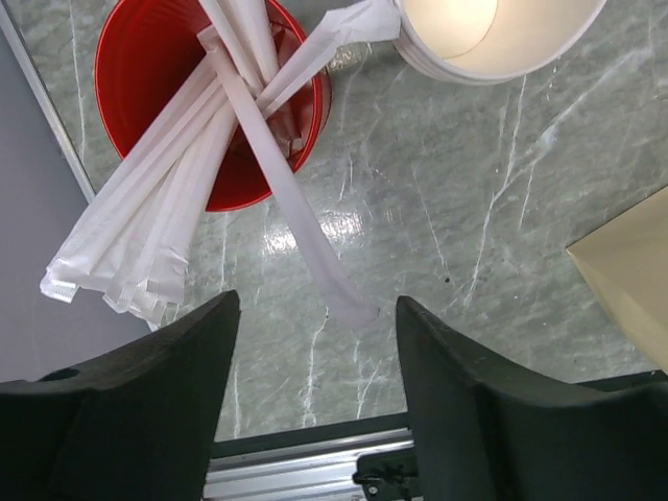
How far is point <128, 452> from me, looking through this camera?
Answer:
approx. 6.9 centimeters
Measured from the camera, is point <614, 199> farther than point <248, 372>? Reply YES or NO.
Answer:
NO
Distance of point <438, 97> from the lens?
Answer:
approx. 32.5 centimeters
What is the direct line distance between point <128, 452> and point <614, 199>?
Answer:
approx. 40.6 centimeters
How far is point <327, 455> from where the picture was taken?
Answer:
approx. 47.6 centimeters
